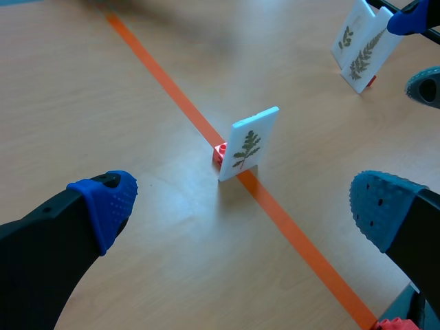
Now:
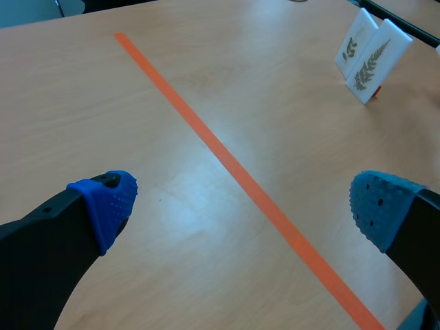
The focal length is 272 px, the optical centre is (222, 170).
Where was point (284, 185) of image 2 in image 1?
[276, 172]
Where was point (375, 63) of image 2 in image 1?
[370, 52]
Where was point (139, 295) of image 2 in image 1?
[128, 278]
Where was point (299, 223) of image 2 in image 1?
[290, 209]
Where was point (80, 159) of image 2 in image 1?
[70, 143]
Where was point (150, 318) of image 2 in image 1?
[139, 301]
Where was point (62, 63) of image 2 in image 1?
[52, 46]
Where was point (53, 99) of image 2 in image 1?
[43, 82]
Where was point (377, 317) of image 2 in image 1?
[364, 302]
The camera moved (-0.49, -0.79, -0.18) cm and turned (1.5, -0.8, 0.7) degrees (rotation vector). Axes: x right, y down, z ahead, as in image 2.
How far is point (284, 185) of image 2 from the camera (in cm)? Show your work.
Same point in image 1: (276, 172)
Lens distortion: small
Without the rotation = (276, 172) rotated by (-1.5, 0.8, -0.7) degrees = (280, 178)
Disparity in y = 178 - 185 = -7 px, too small to triangulate
Depth ≈ 32.4 cm
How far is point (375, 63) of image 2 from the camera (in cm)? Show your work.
Same point in image 1: (370, 52)
Lens distortion: small
Without the rotation = (370, 52) rotated by (-1.5, 0.8, -0.7) degrees = (372, 58)
Disparity in y = 58 - 63 = -5 px, too small to triangulate
Depth ≈ 39.8 cm
